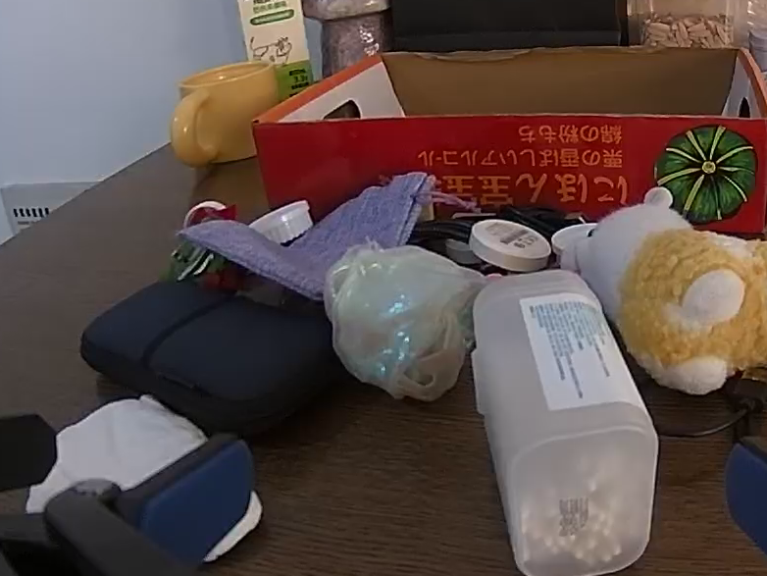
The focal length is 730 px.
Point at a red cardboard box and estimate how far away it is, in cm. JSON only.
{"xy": [578, 131], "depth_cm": 40.9}
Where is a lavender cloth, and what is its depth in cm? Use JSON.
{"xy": [382, 215], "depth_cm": 39.9}
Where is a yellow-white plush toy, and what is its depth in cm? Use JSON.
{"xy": [703, 308], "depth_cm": 26.1}
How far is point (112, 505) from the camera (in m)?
0.088
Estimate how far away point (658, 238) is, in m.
0.290
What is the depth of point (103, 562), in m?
0.066
